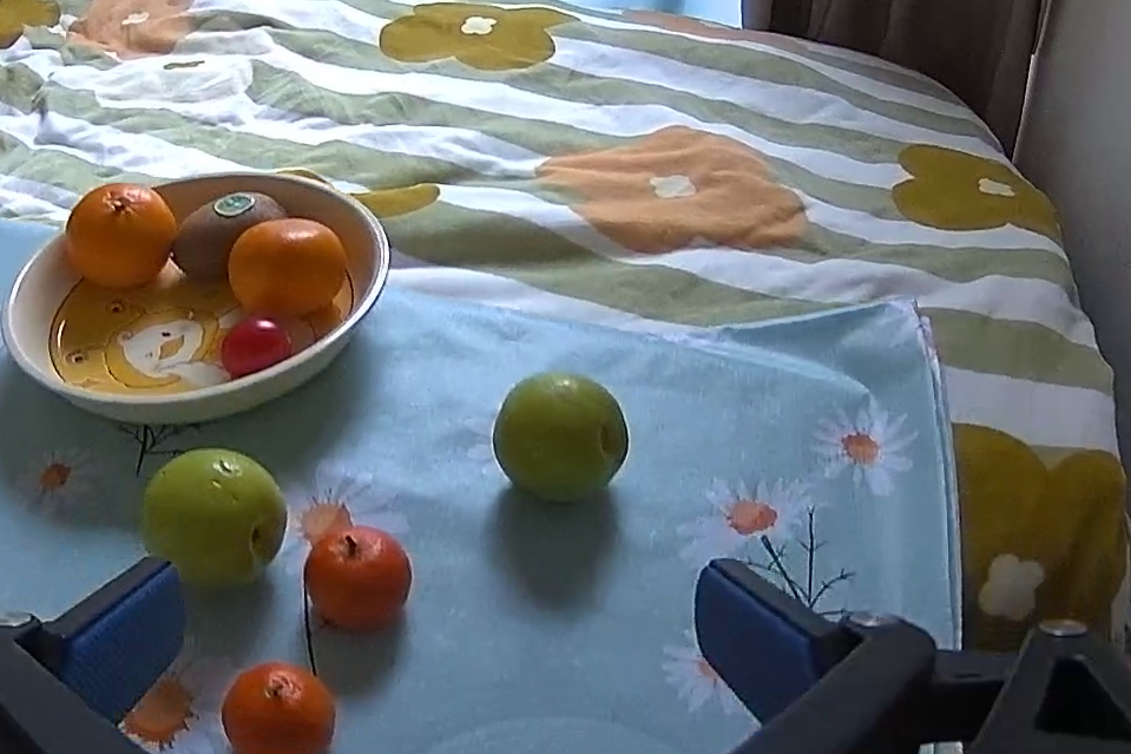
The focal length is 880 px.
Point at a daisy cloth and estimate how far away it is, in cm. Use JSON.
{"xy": [540, 670], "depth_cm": 29.8}
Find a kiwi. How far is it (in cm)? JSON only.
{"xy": [212, 229], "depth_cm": 45.1}
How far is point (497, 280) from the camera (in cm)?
77.7
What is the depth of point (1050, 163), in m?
1.084
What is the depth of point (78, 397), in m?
0.361
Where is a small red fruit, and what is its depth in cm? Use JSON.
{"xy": [356, 575], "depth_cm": 30.0}
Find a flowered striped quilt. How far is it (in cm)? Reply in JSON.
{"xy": [632, 170], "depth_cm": 92.0}
